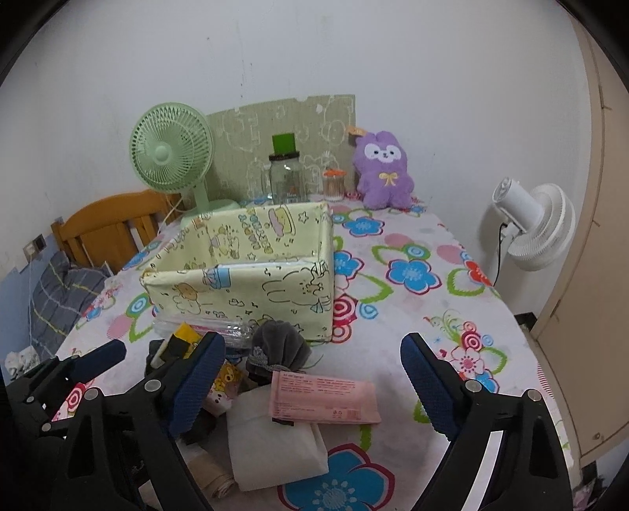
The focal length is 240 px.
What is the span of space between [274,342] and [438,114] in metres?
0.70

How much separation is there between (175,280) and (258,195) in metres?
0.54

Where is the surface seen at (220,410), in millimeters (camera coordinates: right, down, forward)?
(-76, 116, 164)

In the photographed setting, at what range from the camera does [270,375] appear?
18.7cm

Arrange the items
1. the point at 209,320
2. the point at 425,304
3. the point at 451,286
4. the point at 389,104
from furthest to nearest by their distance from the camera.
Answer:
the point at 389,104
the point at 451,286
the point at 425,304
the point at 209,320

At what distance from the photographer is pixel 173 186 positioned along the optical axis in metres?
0.46

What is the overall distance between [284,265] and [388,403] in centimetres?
15.0

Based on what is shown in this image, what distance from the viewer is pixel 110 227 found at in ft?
2.35

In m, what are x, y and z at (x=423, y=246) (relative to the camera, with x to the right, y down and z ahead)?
(0.192, -0.040, 0.387)

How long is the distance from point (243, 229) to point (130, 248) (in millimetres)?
770

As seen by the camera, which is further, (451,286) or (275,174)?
(275,174)

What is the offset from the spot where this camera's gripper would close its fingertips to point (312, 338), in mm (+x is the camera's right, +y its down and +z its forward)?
(-1, 34, 112)

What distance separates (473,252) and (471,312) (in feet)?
2.10

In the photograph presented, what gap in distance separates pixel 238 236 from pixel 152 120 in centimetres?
35.1

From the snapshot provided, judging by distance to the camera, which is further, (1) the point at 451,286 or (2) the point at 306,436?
(1) the point at 451,286

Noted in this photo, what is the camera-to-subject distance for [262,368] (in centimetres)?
18.9

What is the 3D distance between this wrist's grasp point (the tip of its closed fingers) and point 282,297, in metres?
0.09

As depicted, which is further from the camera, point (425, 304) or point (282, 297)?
point (425, 304)

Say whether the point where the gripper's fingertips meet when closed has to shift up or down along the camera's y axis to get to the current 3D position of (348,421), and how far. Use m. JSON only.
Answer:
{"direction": "down", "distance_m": 0.081}

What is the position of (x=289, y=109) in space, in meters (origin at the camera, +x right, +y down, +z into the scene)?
(-0.062, -0.426, 0.541)

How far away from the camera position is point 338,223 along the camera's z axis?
19.12 inches

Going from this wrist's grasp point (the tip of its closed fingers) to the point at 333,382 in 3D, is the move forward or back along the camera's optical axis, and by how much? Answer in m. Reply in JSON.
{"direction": "forward", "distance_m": 0.051}

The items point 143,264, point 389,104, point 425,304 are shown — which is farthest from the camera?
point 389,104

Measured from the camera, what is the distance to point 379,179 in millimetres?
507

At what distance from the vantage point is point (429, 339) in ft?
0.76

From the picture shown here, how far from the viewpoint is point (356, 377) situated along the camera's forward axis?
0.682 feet

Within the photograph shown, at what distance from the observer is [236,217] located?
0.32 meters
